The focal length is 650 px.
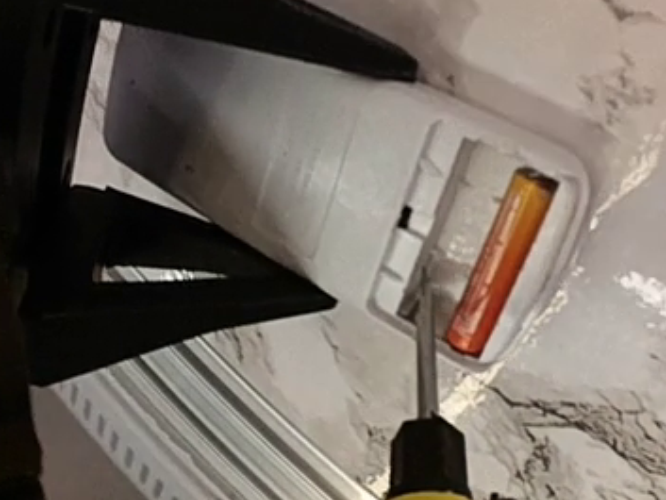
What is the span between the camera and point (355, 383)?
191 millimetres

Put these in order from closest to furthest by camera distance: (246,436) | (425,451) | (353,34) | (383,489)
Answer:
(425,451)
(353,34)
(383,489)
(246,436)

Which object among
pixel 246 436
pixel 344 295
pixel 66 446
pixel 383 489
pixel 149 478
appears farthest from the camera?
pixel 66 446

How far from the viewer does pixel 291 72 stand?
141mm

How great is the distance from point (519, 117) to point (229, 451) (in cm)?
17.3

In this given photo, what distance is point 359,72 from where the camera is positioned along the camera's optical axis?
130mm

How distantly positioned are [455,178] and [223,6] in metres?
0.059

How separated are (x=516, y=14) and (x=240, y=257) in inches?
3.39

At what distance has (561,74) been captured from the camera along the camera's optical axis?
127 millimetres

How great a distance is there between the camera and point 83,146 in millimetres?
234

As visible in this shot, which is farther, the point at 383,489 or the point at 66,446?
the point at 66,446

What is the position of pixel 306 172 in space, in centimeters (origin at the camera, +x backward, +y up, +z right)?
(-14.7, 1.7, -0.6)

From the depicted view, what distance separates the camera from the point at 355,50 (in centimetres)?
12.4

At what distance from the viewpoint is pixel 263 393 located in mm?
219

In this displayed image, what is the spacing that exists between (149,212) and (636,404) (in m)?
0.130

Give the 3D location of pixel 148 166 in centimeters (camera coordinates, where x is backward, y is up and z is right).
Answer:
(-16.9, 2.2, -5.0)

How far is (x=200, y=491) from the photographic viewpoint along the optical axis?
0.266 m

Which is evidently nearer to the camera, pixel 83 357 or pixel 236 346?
pixel 83 357

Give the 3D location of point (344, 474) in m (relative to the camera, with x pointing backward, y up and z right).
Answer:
(-0.209, -0.075, 0.003)

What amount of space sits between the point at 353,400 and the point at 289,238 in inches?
2.55

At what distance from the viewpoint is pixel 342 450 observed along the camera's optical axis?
0.205m

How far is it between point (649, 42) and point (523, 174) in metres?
0.038
